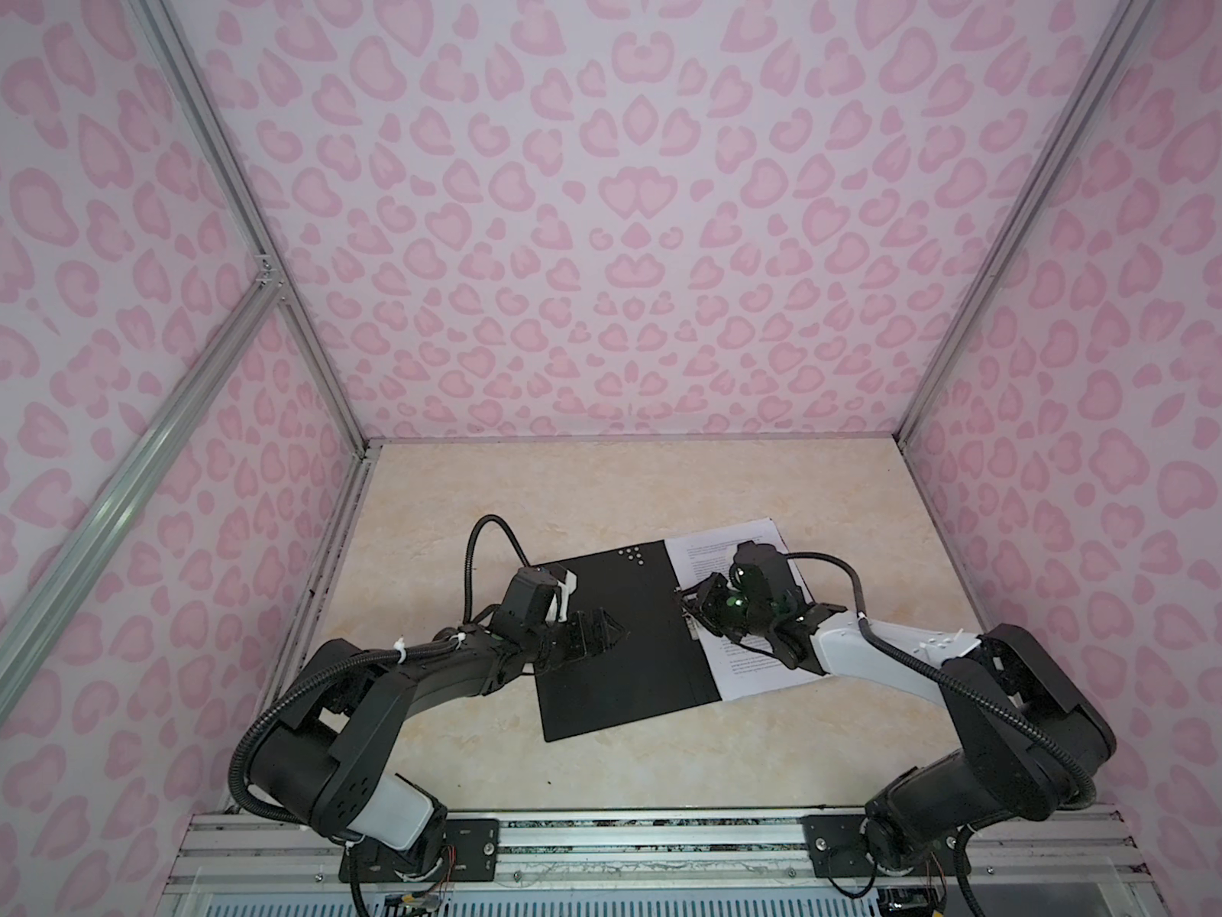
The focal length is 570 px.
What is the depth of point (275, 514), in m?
0.987
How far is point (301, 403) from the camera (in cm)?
106.5
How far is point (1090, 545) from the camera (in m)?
0.817
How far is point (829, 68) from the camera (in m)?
0.775
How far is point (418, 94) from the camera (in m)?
0.791
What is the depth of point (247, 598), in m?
0.910
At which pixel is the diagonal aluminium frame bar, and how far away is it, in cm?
(37, 597), 55.1 cm
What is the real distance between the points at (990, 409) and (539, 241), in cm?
84.2
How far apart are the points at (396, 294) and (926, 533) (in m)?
1.065
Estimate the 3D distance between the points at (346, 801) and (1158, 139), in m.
1.141
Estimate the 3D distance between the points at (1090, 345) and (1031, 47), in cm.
40.3
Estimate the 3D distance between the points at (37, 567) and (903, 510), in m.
1.282
